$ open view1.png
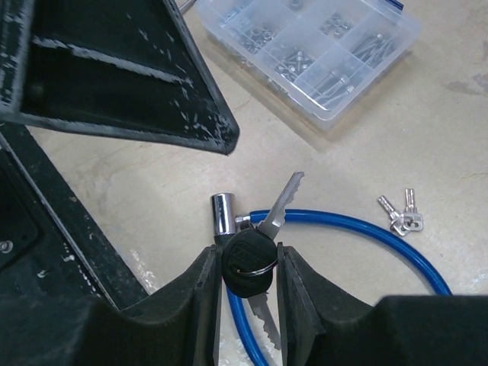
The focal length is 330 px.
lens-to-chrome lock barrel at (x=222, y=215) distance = 30.8 cm
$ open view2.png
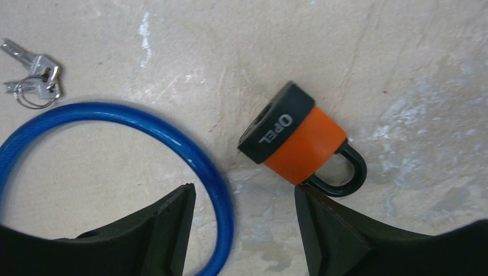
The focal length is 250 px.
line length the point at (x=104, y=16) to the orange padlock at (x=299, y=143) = 13.3 cm
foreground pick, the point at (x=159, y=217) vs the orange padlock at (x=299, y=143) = the point at (x=159, y=217)
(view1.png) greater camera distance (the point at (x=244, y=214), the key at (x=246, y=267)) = the point at (x=244, y=214)
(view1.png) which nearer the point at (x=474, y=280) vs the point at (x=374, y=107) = the point at (x=474, y=280)
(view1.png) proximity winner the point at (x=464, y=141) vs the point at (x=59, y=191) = the point at (x=464, y=141)
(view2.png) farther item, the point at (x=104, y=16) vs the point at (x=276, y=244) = the point at (x=276, y=244)
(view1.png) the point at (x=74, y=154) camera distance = 38.4 cm
